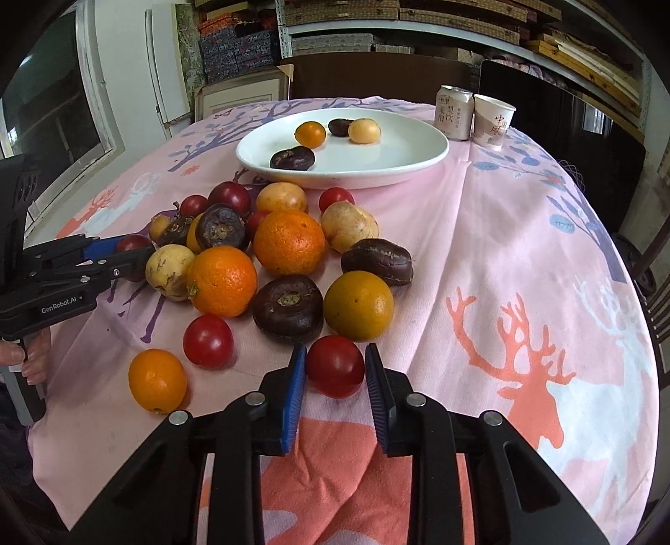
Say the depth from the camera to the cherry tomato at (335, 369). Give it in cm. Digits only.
10.7
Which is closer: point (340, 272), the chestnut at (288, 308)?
chestnut at (288, 308)
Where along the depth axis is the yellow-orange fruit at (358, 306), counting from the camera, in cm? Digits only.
12.3
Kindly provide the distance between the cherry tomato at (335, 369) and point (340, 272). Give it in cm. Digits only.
8.4
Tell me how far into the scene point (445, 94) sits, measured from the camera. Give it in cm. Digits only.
29.7
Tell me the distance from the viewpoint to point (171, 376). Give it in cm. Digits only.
11.0
